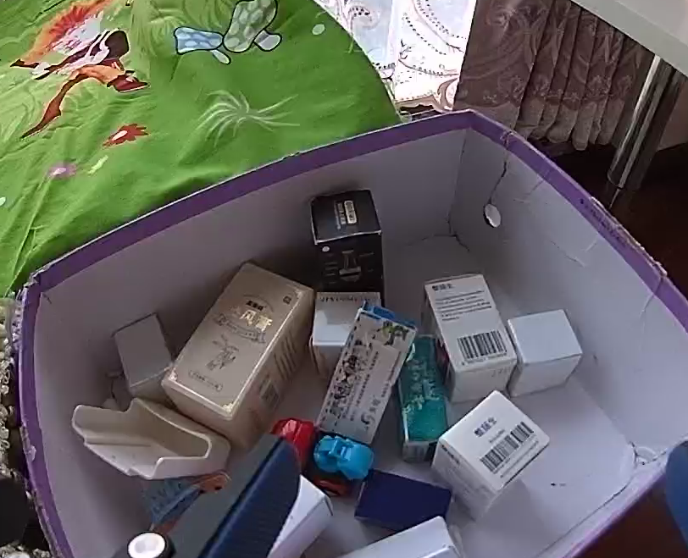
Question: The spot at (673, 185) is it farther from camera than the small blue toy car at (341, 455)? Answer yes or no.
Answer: yes

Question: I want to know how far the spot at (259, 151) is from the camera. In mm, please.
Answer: about 314 millimetres

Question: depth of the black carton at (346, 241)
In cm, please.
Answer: about 29.9 centimetres

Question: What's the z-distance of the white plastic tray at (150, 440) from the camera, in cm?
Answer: about 28.2 centimetres

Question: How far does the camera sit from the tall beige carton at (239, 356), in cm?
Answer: about 29.1 centimetres

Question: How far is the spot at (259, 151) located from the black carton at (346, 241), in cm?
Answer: about 8.0 centimetres

